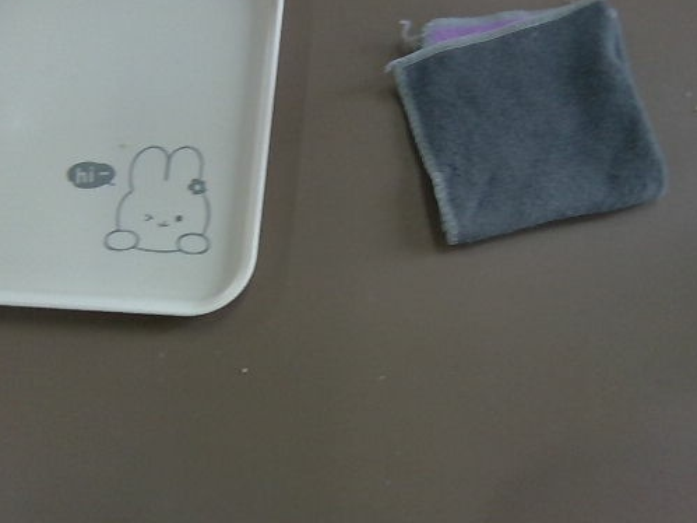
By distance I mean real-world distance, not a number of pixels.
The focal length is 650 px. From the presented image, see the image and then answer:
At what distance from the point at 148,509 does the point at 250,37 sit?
27.4 cm

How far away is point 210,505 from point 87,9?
30.3 cm

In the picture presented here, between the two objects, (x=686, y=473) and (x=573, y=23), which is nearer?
(x=686, y=473)

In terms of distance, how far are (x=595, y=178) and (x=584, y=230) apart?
0.094 ft

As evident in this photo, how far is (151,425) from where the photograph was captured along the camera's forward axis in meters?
0.346

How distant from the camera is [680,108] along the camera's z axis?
0.369 m

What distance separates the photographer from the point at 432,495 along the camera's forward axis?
332 millimetres

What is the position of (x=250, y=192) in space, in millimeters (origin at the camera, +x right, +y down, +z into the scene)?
(-55, -39, 366)

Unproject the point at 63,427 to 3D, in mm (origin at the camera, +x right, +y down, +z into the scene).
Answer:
(-154, 90, 348)

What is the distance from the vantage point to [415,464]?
1.100 ft

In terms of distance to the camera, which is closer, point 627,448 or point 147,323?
point 627,448

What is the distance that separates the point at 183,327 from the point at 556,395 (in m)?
0.204

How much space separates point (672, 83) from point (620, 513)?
24.0 centimetres

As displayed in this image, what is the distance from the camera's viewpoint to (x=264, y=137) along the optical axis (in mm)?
365

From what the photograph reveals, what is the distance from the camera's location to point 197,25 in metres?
0.393

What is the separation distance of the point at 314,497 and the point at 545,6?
0.310 metres

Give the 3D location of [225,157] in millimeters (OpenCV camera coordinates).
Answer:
(-71, -60, 374)

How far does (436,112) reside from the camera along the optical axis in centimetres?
36.8

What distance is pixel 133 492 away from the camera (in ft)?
1.111

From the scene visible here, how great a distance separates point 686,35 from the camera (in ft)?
1.239
